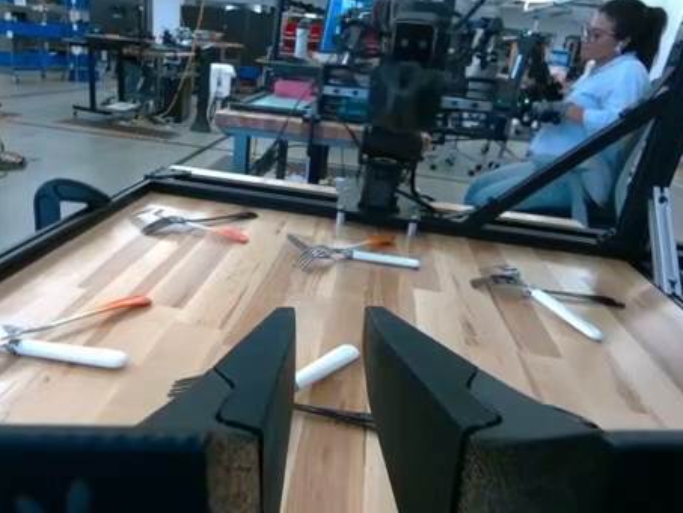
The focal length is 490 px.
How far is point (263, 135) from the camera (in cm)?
179.7
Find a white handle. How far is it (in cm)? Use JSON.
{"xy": [85, 355], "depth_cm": 37.6}
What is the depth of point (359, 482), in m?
0.297
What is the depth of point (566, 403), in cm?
38.6
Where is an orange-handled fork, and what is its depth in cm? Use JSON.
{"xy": [125, 302], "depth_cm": 45.5}
